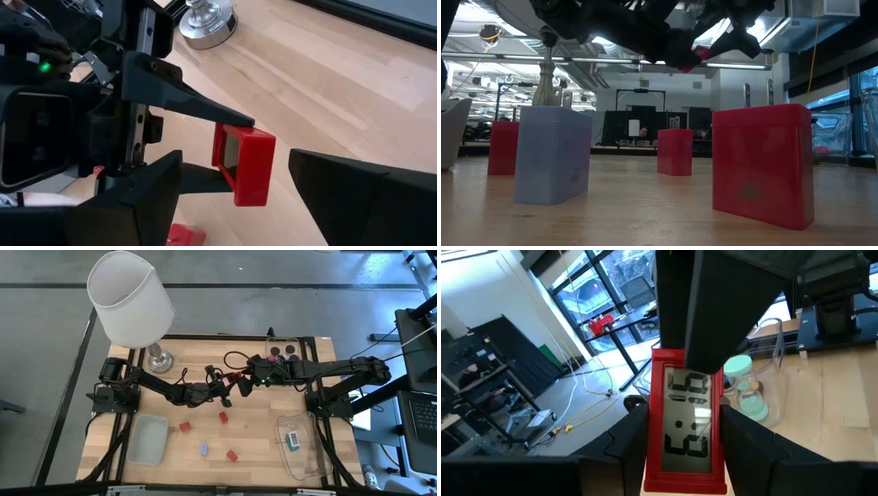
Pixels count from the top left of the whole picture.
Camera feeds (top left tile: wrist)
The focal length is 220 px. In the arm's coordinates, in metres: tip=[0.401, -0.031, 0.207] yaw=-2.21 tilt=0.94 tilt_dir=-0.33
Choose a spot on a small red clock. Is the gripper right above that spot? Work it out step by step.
Small red clock: pixel (244, 164)
Where the gripper would land: (238, 160)
Gap right in the image ≈ 0.003 m
Gap up in the image ≈ -0.002 m
Image right, in the arm's axes = (cos(yaw), sin(yaw)) = (cos(-2.21), sin(-2.21)) = (-0.597, -0.803)
Image up, in the arm's axes = (-sin(yaw), cos(yaw)) = (0.803, -0.597)
Move = gap right * image right + gap up * image up = 0.003 * (-0.597, -0.803) + (-0.002) * (0.803, -0.597) = (-0.003, -0.001) m
Target = tip + move = (0.401, -0.031) + (-0.003, -0.001) = (0.398, -0.032) m
Length of the move = sqrt((-0.003)^2 + (-0.001)^2) = 0.003 m
Lined up (within 0.02 m)? 0.003 < 0.02, so yes
